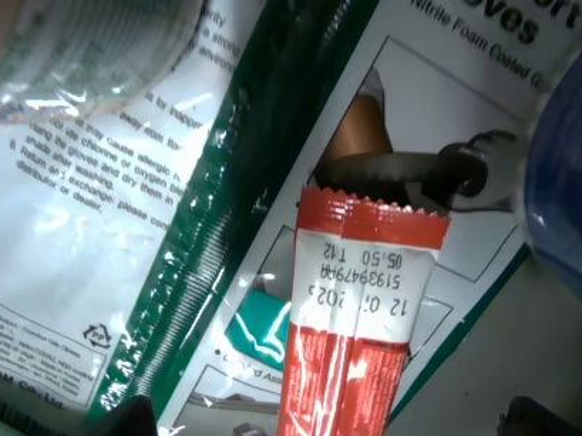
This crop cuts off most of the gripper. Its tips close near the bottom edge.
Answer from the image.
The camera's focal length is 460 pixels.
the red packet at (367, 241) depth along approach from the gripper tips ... 1.1 inches
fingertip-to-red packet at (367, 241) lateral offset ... Right 0.4 inches
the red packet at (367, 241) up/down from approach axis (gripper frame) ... Up 1.1 inches
